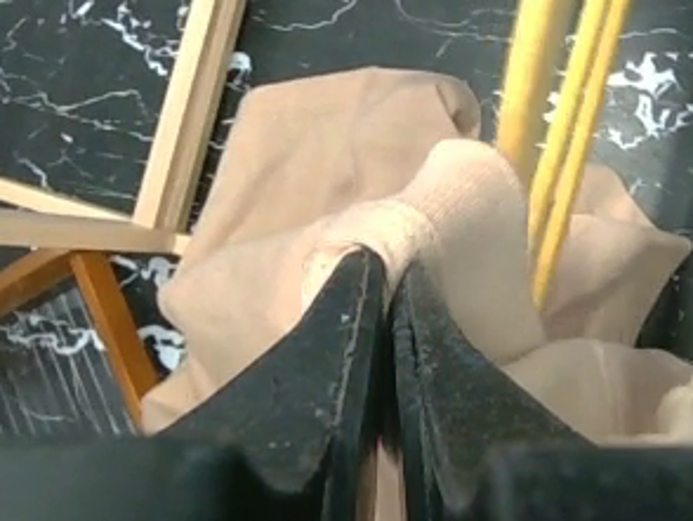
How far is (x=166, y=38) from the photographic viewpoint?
0.562 metres

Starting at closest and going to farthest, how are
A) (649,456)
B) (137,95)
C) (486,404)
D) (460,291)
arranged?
(649,456) < (486,404) < (460,291) < (137,95)

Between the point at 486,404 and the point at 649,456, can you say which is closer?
the point at 649,456

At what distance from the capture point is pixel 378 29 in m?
0.516

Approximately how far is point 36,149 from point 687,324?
404 millimetres

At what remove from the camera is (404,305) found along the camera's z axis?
0.121 meters

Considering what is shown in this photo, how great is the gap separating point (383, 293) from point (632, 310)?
1.149ft

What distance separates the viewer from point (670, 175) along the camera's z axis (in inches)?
18.16

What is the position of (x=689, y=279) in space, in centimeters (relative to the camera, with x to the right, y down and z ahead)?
(17.2, 0.9, 45.8)

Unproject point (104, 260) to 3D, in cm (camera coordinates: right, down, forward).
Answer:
(-14.1, -0.1, 55.4)

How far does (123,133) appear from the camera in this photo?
0.571 m

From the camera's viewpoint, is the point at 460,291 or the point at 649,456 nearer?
the point at 649,456

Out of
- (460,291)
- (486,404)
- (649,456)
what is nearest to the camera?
(649,456)

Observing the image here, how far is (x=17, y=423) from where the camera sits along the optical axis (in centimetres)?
59.0

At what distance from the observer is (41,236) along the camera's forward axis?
0.422 metres

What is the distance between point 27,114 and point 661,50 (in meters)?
0.391

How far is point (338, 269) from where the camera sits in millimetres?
140

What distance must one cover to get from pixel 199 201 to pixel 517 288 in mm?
404

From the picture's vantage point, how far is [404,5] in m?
0.511

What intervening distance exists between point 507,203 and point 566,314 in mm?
287

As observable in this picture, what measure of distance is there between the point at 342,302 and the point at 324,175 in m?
0.384

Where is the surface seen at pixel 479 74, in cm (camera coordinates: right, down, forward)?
(7.3, -10.2, 49.6)
